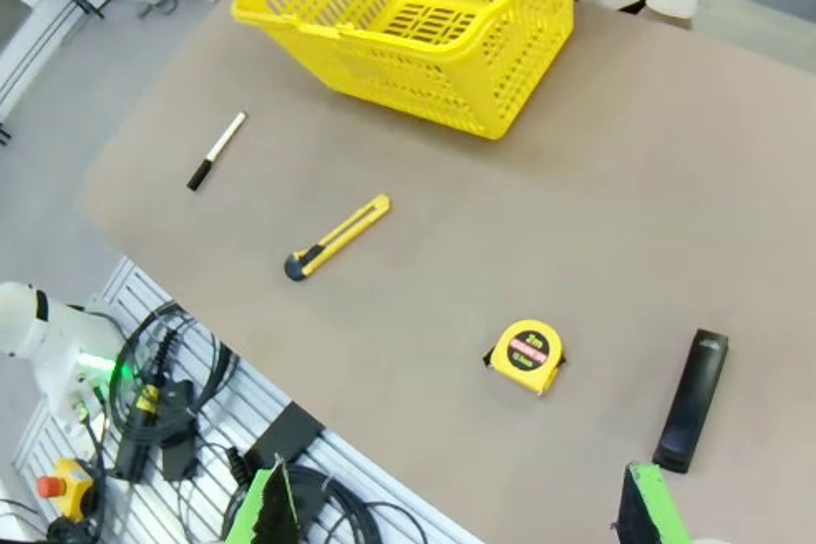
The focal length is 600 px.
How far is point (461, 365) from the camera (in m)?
0.576
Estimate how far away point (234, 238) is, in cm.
74.1
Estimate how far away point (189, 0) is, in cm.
280.4
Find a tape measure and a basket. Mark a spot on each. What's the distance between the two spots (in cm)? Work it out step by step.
Tape measure: at (528, 352), depth ≈ 53.5 cm
Basket: at (428, 10), depth ≈ 77.6 cm
Gap across the image ≈ 45.4 cm
Depth gap = 77.6 - 53.5 = 24.1 cm
Distance = √(gap across the image² + depth gap²) = √(45.4² + 24.1²) = 51.4 cm
